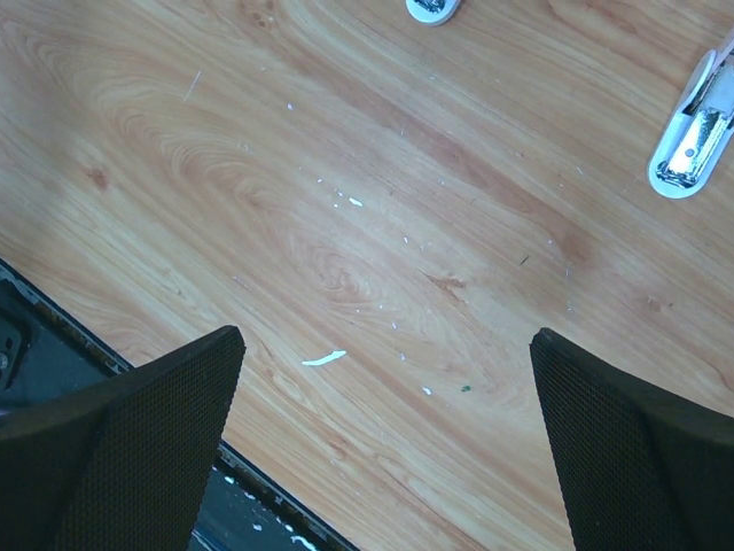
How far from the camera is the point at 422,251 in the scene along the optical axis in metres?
0.293

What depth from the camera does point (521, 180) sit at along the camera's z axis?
264 millimetres

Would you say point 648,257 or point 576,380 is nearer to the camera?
point 576,380

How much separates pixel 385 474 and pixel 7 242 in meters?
0.350

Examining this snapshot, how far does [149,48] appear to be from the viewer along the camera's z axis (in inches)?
12.95

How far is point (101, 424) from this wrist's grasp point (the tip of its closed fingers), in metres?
0.081

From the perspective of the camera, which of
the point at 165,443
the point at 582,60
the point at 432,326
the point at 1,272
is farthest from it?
the point at 1,272

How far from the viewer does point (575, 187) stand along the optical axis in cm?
25.4

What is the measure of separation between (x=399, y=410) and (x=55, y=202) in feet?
0.984

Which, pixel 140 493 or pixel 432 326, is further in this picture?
pixel 432 326

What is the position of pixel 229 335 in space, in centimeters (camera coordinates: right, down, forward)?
(-3.9, 1.7, 14.4)

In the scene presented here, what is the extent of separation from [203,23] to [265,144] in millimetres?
83

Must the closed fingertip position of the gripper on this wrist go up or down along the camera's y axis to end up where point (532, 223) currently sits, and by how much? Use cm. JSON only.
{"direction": "up", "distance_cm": 4.7}

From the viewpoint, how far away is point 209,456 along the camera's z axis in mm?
130

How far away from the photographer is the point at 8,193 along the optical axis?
1.320 feet

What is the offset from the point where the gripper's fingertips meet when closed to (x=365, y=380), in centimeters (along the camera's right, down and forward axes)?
(-0.6, 5.0, 17.6)

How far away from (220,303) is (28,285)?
0.187 m

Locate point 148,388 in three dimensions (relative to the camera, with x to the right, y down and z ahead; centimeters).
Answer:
(-4.3, 2.2, 10.1)

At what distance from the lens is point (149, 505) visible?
10.1 centimetres

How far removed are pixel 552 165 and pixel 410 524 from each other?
25.3 cm

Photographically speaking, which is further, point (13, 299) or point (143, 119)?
point (13, 299)

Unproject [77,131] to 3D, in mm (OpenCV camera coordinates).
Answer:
(-205, -103, 365)

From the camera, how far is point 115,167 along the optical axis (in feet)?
1.181

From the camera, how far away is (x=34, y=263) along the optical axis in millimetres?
410

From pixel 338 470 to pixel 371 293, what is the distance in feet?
0.435

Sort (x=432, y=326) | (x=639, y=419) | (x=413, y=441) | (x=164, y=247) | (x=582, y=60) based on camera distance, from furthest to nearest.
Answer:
1. (x=164, y=247)
2. (x=413, y=441)
3. (x=432, y=326)
4. (x=582, y=60)
5. (x=639, y=419)

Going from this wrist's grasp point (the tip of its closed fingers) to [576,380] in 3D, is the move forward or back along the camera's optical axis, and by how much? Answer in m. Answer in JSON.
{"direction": "back", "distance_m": 0.041}
